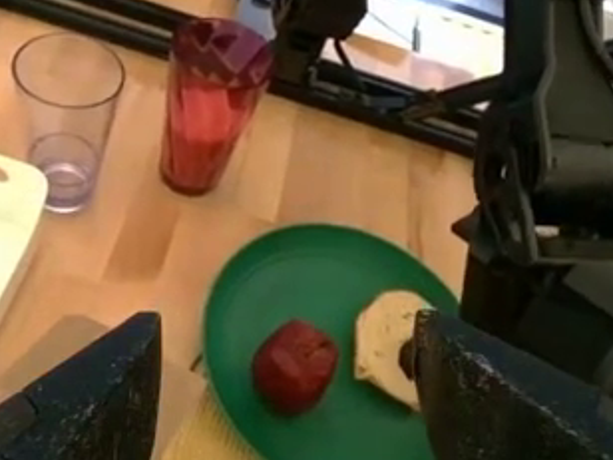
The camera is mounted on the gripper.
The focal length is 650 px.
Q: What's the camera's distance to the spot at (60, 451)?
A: 2.3 inches.
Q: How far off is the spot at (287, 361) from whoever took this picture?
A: 18.6 inches.
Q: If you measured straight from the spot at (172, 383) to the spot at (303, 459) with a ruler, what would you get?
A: 4.7 inches.
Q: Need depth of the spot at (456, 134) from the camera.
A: 32.0 inches.
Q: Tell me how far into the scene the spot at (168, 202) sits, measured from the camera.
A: 24.4 inches.
